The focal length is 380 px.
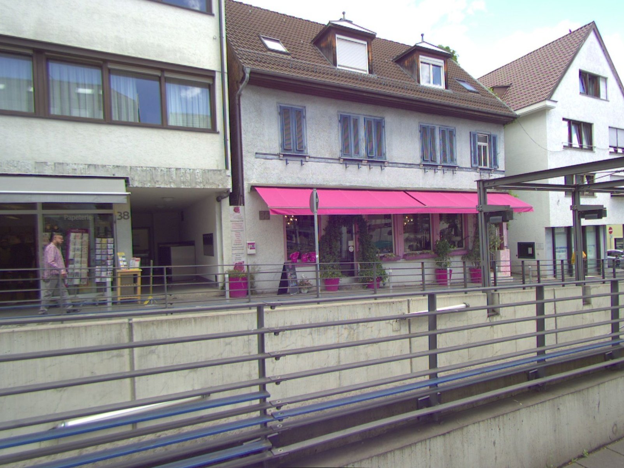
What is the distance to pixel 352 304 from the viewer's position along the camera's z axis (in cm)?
1007

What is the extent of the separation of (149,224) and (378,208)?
39.4 feet

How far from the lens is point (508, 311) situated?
6.87 m

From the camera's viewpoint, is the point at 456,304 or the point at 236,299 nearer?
the point at 456,304

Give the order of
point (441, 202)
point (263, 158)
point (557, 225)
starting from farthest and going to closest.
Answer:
point (557, 225) > point (441, 202) > point (263, 158)

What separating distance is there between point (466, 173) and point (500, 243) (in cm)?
380

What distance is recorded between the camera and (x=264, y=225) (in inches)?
488

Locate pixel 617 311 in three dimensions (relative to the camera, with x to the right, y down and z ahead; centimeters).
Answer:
(711, 173, 866)

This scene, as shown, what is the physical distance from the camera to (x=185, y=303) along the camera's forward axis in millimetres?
9869

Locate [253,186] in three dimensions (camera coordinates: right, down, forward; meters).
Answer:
(-1.84, -1.43, 12.13)

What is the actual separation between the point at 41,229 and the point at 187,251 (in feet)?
19.1

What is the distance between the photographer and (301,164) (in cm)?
1297

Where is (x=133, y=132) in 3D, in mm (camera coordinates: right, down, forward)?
(-4841, -2658, 10682)

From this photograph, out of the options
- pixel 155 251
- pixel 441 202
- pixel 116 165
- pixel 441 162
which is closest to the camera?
pixel 116 165

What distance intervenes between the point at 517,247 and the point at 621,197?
8079 mm

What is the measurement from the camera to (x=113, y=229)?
1046 centimetres

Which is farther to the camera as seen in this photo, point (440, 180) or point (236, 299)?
point (440, 180)

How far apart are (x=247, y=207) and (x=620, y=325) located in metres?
10.3

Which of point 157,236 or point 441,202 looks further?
point 157,236

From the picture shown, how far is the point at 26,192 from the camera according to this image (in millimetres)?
8129

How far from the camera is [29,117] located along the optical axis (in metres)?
9.64

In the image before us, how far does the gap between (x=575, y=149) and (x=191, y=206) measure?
19720 millimetres

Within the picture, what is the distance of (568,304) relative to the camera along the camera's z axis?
304 inches
